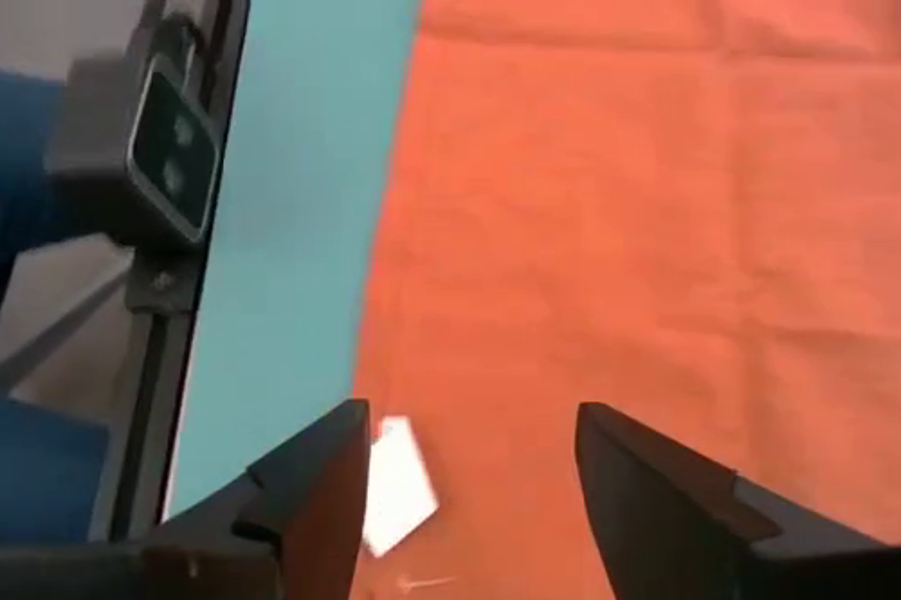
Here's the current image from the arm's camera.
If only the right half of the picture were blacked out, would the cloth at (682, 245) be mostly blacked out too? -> yes
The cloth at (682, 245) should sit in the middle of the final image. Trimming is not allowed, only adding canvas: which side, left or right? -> right
